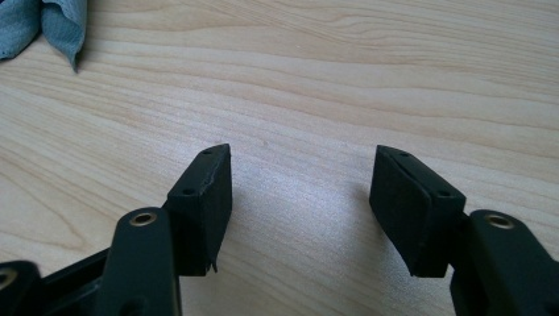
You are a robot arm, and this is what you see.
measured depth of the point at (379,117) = 13 centimetres
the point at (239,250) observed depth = 10 centimetres
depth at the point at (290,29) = 16 centimetres
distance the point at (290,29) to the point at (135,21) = 9 centimetres
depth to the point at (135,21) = 16 centimetres
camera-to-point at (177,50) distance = 15 centimetres
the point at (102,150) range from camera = 12 centimetres
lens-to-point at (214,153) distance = 9 centimetres
